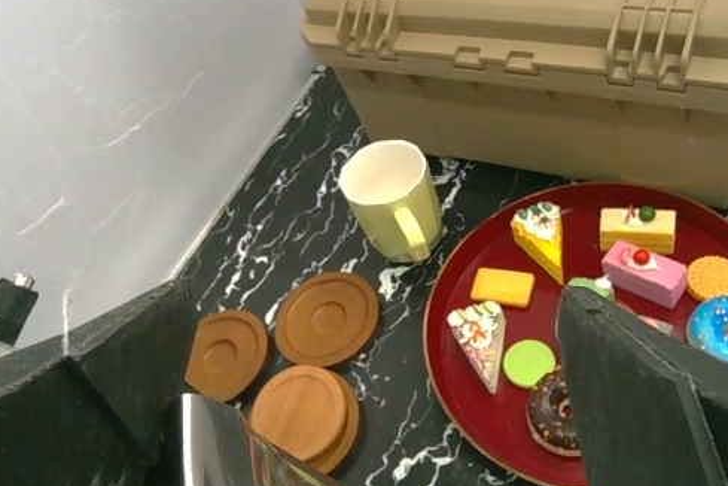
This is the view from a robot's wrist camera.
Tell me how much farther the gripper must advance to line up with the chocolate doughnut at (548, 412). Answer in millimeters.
about 127 mm
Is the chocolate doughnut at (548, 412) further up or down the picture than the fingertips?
down
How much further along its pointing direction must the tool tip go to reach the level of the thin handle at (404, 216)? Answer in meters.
about 0.294 m
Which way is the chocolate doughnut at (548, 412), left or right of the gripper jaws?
right
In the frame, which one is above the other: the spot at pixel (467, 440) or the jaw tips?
the jaw tips
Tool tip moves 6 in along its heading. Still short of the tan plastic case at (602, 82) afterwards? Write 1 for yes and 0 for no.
1
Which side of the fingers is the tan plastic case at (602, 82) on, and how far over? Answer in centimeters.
right: 16.8 cm
